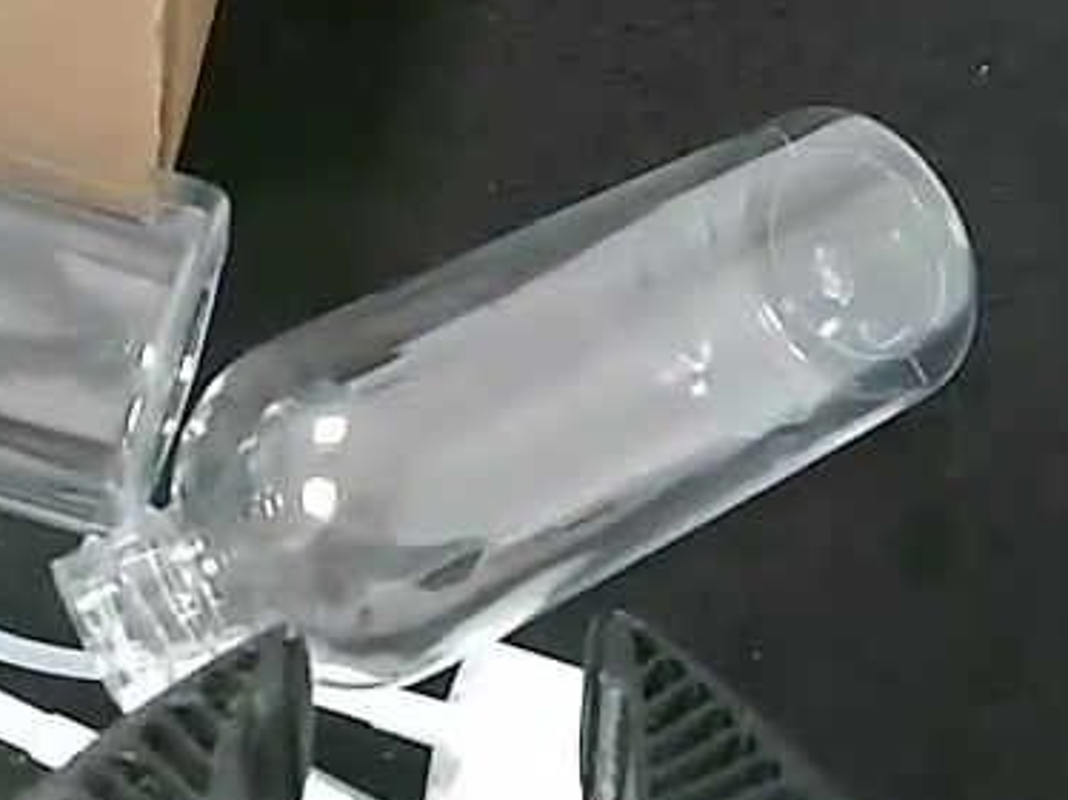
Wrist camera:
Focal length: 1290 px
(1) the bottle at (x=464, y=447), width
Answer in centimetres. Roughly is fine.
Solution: 4 centimetres
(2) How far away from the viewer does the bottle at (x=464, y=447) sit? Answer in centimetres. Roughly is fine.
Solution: 14 centimetres
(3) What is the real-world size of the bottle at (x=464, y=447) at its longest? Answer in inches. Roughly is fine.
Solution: 4 inches
